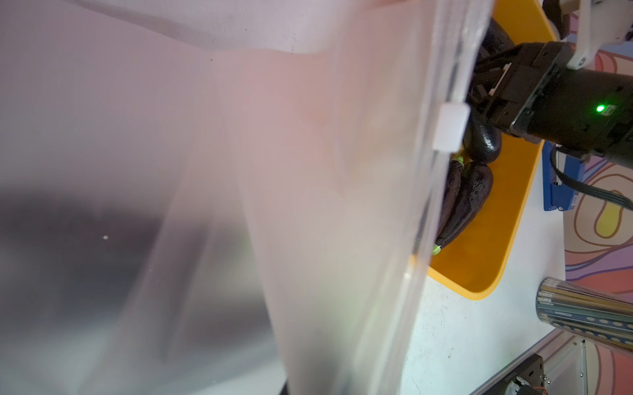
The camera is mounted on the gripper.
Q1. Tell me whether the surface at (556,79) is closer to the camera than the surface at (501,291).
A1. Yes.

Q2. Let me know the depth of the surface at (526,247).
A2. 16.0 inches.

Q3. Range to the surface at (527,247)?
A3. 16.0 inches.

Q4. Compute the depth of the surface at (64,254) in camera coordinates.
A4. 6.0 inches.

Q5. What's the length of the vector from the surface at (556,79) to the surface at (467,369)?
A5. 15.0 inches.

